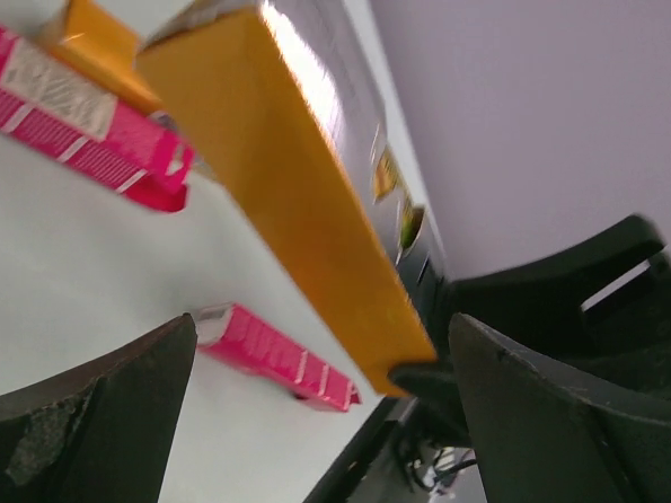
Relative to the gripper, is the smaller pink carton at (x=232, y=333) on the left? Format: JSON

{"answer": true}

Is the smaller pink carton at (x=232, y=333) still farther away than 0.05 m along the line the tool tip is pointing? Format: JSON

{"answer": true}

